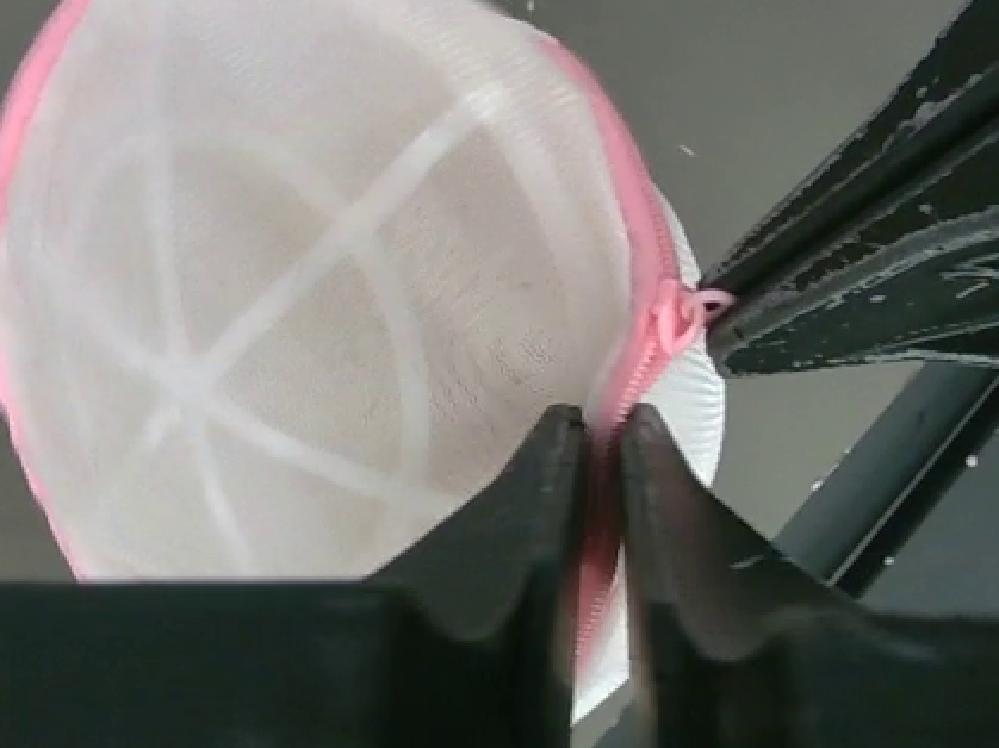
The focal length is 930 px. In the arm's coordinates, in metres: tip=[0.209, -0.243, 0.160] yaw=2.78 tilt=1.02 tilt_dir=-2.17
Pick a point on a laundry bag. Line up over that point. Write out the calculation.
Laundry bag: pixel (325, 222)
Where the gripper would land: (436, 419)
Offset right in the picture ≈ -0.042 m
Offset up in the picture ≈ 0.033 m
Picture right, in the arm's axes = (cos(yaw), sin(yaw)) = (cos(2.78), sin(2.78)) = (-0.935, 0.354)
Picture up, in the arm's axes = (-sin(yaw), cos(yaw)) = (-0.354, -0.935)
Move = offset right * picture right + offset up * picture up = -0.042 * (-0.935, 0.354) + 0.033 * (-0.354, -0.935) = (0.028, -0.046) m
Goal = tip + move = (0.209, -0.243) + (0.028, -0.046) = (0.237, -0.289) m
Length of the move = sqrt(0.028^2 + (-0.046)^2) = 0.054 m
Lined up before the move (within 0.02 m)? 0.054 >= 0.02, so no
